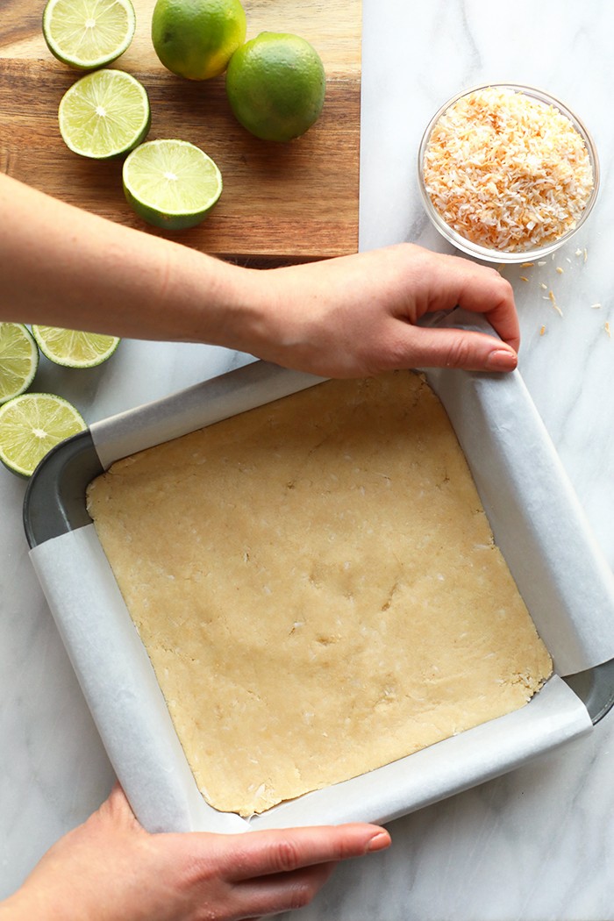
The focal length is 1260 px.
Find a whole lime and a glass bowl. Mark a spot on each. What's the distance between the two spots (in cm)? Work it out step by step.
Whole lime: pixel (276, 86), depth ≈ 68.5 cm
Glass bowl: pixel (508, 253), depth ≈ 72.1 cm
Offset across the image ≈ 15.7 cm
Depth offset = 72.1 − 68.5 = 3.6 cm
Distance = √(offset across the image² + depth offset²) = √(15.7² + 3.6²) = 16.1 cm
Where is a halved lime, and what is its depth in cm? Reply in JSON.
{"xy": [171, 183], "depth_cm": 70.7}
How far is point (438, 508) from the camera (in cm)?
71.6
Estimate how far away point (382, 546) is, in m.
0.713
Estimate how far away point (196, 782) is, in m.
0.694
